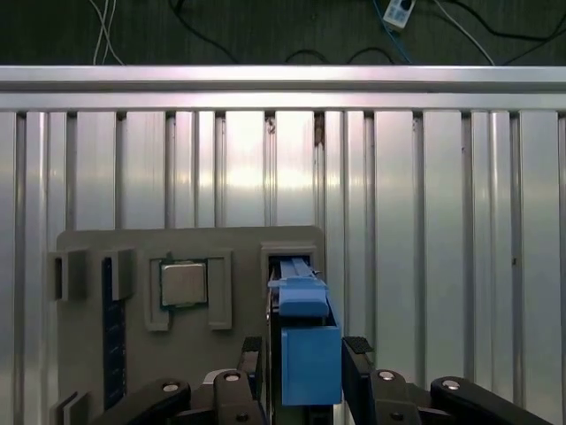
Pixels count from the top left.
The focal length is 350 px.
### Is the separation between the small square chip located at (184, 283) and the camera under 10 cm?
nope

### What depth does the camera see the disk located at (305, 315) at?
12.1 cm

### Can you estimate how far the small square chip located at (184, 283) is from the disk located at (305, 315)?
16.0 cm

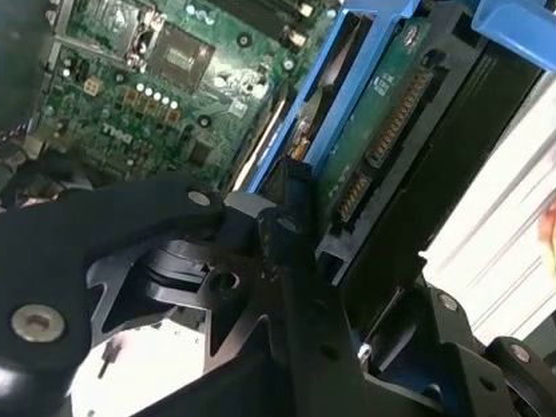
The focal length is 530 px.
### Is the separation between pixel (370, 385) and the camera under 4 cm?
nope

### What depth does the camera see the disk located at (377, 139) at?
11.8 cm

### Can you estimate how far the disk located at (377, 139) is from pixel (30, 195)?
31.9 cm

